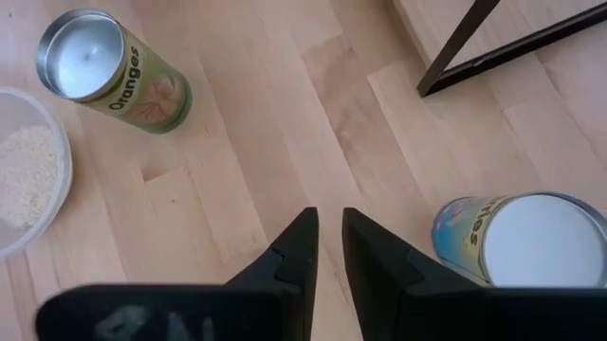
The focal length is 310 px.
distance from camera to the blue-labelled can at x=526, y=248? around 0.162 m
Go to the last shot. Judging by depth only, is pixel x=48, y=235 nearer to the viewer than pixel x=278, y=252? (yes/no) no
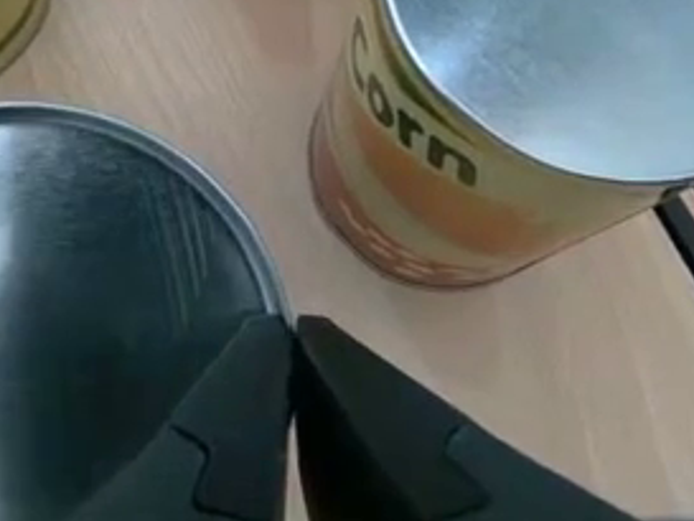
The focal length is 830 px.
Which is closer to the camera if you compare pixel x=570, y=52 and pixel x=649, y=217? pixel x=570, y=52
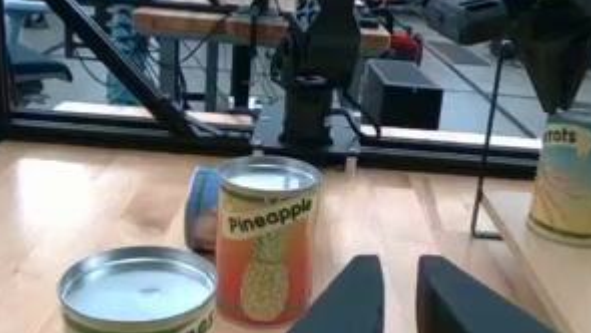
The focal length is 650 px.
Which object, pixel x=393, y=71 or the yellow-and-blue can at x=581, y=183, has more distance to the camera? pixel x=393, y=71
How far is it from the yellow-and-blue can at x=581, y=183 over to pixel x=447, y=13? around 0.165 m
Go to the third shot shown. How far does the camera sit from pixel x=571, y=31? around 0.419 m
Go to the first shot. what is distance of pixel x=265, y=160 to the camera around 0.286 m
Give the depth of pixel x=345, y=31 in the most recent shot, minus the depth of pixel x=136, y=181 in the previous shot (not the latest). 0.573 m
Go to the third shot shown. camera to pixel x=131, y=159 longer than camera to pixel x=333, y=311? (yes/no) yes
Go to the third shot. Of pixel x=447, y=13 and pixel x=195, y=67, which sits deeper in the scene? pixel x=195, y=67
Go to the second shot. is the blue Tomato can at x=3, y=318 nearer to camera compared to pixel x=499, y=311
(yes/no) yes
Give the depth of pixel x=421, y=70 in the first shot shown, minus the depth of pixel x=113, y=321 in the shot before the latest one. 0.153 m
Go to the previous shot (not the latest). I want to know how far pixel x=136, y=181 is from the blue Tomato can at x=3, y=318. around 0.030 m
